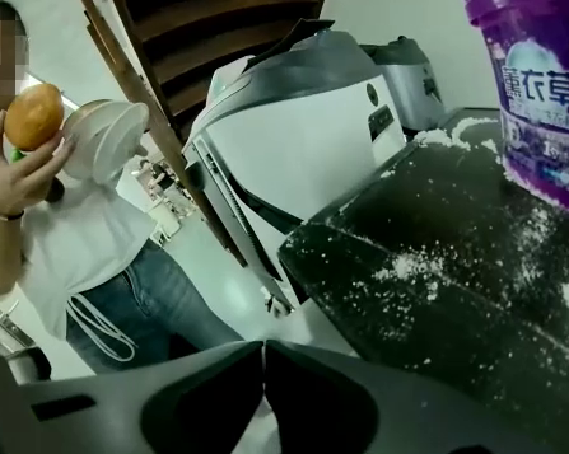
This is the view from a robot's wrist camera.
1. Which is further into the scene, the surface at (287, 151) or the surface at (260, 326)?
The surface at (260, 326).
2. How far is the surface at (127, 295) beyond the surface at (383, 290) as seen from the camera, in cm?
About 17.8 centimeters.
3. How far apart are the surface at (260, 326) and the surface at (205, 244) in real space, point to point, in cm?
About 164.5 centimeters.
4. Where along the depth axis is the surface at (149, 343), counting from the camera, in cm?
About 27.9 centimeters.
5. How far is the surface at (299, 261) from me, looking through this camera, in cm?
About 15.1 centimeters.
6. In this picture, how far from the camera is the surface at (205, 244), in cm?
About 243.7 centimeters.
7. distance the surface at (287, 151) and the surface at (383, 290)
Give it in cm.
About 31.3 centimeters.
